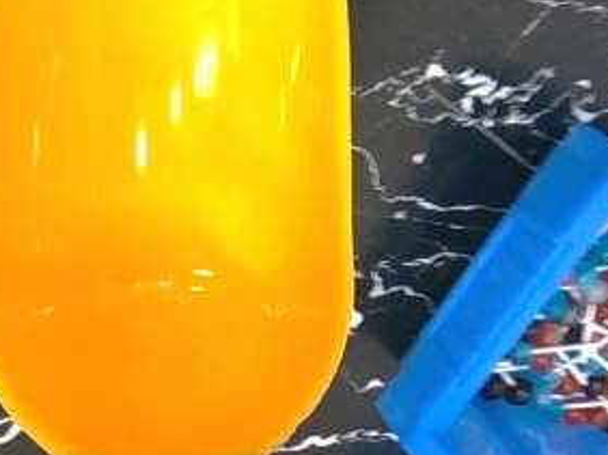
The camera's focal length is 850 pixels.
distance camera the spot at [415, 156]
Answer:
~37.5 centimetres.
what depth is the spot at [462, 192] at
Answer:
~39.4 centimetres.
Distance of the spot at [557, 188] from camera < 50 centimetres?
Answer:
Yes.
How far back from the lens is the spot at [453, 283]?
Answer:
~41.9 centimetres.
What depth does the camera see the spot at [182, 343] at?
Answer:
~10.9 centimetres.
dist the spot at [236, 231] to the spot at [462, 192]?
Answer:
~29.2 centimetres.
